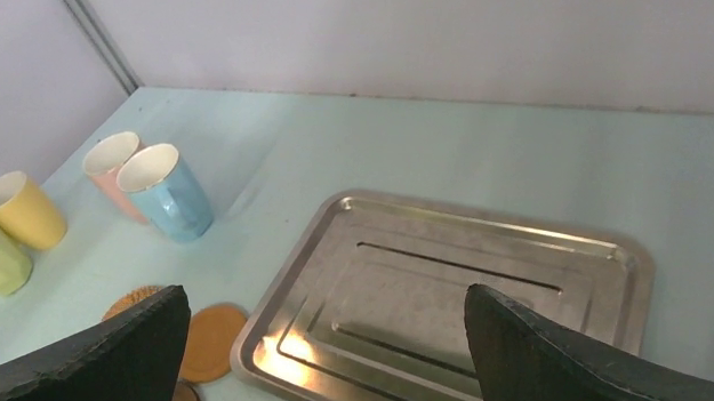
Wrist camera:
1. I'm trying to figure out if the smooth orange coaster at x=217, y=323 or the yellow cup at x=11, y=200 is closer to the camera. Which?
the smooth orange coaster
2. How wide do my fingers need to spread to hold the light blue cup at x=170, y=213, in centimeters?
around 7.6cm
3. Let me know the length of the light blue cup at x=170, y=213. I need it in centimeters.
around 12.7cm
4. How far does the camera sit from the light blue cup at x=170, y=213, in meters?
around 0.593m
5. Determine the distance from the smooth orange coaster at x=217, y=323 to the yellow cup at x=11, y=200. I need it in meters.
around 0.357m
